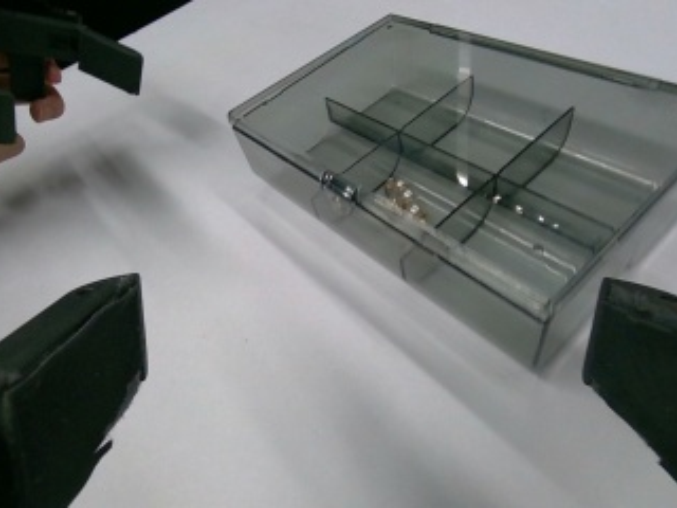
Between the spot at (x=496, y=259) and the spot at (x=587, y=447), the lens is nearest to the spot at (x=587, y=447).
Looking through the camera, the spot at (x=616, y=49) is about 29 cm away.
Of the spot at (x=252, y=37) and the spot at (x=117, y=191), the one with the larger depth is the spot at (x=252, y=37).
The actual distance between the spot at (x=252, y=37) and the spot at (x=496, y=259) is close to 32 cm.
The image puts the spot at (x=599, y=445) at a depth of 16 cm.
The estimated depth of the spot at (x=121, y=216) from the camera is 29 cm.
